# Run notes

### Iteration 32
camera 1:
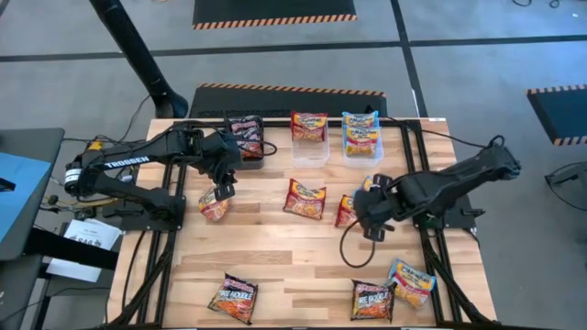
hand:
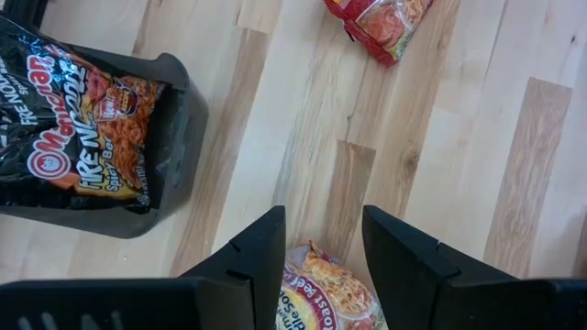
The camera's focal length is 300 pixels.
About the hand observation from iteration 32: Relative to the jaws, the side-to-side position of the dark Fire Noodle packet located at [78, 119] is 172 mm to the left.

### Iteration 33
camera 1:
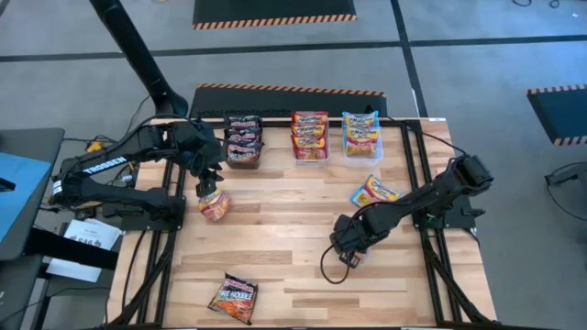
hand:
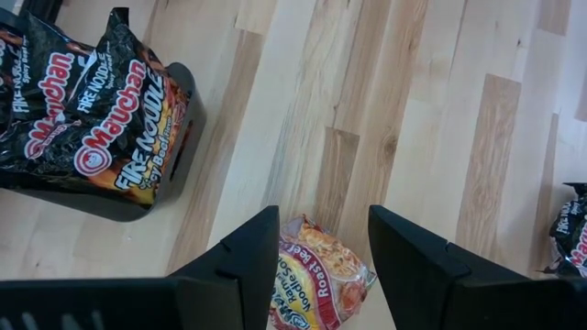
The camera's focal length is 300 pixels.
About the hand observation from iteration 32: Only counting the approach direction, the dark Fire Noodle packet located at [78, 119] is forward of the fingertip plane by 120 mm.

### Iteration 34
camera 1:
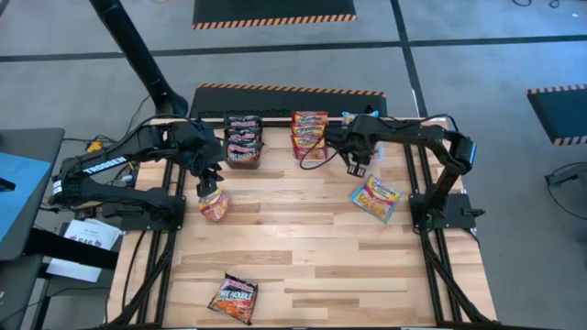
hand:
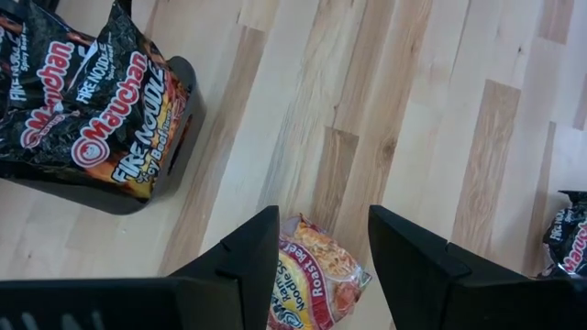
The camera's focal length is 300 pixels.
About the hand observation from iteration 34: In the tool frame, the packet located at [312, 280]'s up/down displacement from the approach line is 138 mm down.
